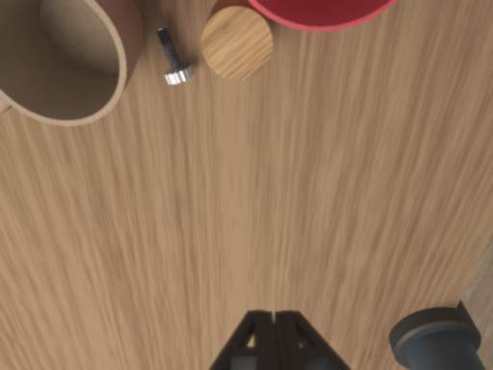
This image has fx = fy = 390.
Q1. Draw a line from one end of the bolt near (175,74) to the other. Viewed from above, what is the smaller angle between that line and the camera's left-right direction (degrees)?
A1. 73

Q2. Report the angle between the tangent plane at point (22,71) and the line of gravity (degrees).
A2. 4

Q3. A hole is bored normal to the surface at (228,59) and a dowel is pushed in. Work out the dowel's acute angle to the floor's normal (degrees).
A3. 0

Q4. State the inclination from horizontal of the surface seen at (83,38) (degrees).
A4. 0

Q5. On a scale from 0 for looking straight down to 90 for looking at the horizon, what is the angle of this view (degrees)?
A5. 34

